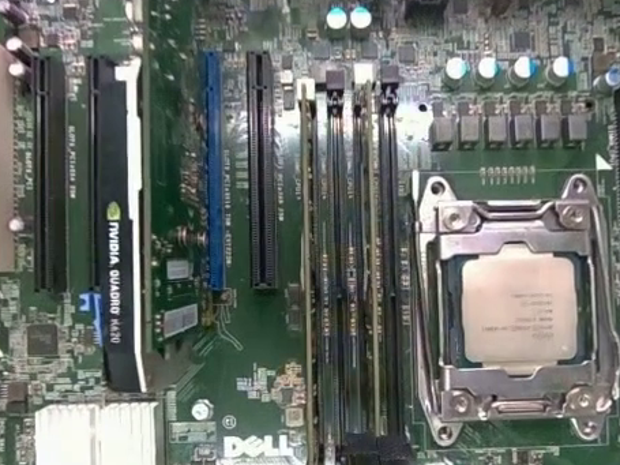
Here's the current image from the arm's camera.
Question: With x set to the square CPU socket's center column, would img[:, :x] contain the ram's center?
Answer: Yes

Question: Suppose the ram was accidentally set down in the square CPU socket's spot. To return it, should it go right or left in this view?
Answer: Left

